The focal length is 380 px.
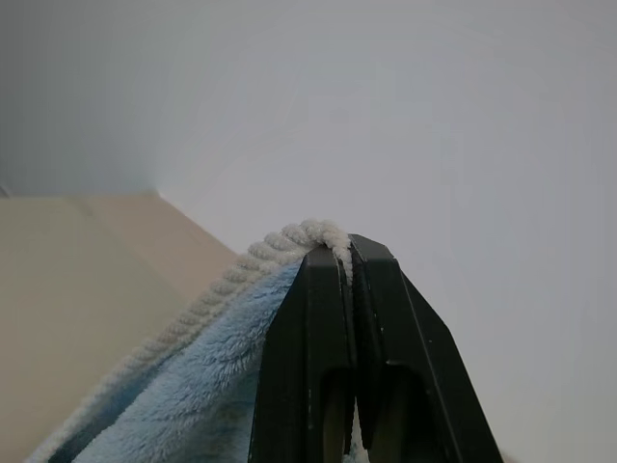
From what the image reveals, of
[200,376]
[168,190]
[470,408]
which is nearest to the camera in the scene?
[470,408]

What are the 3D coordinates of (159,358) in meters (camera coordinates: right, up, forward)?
(-0.036, -0.031, 0.093)

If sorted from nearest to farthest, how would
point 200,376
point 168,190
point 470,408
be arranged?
1. point 470,408
2. point 200,376
3. point 168,190

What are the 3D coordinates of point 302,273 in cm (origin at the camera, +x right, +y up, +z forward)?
(0.0, -0.9, 7.6)

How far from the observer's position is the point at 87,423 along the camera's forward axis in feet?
0.329

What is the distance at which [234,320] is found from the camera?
0.295 ft

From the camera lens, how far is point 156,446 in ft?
0.285

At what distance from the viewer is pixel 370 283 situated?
0.240ft

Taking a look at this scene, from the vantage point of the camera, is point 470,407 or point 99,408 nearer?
point 470,407

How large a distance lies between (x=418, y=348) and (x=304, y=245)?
40 millimetres

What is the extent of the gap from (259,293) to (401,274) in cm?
3.5

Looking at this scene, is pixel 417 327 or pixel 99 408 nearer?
pixel 417 327

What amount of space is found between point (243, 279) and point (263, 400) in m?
0.042

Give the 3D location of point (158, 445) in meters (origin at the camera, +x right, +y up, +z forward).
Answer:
(-0.034, -0.050, 0.087)

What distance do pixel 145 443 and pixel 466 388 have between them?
0.238 feet

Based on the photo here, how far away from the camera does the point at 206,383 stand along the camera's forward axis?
85 mm

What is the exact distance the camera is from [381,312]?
2.66 inches

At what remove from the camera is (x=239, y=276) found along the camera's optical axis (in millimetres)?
99

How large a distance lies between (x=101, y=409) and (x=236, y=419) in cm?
3.6

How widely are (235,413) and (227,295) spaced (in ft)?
0.102

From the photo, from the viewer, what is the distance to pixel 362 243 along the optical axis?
87mm

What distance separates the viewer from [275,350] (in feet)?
0.210
